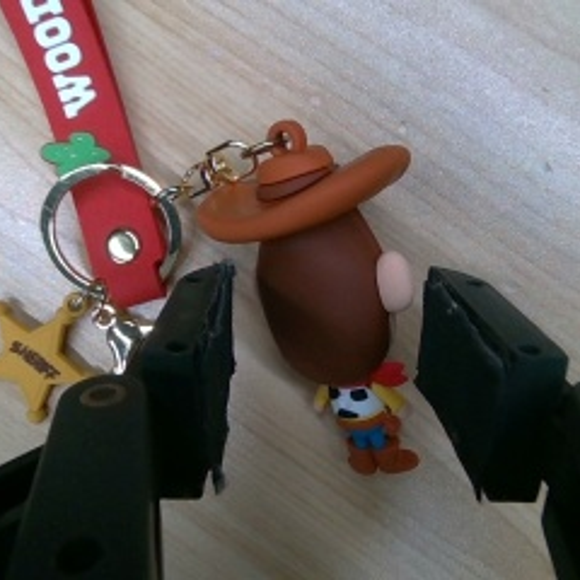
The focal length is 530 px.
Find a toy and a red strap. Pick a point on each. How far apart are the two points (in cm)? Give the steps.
Toy: pixel (332, 283), depth ≈ 8.3 cm
Red strap: pixel (56, 27), depth ≈ 11.0 cm
Difference across the image ≈ 7.7 cm
Depth difference = 11.0 - 8.3 = 2.7 cm
Distance = √(difference across the image² + depth difference²) = √(7.7² + 2.7²) = 8.2 cm
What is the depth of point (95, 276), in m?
0.118
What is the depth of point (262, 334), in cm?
12.2
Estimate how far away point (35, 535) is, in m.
0.047
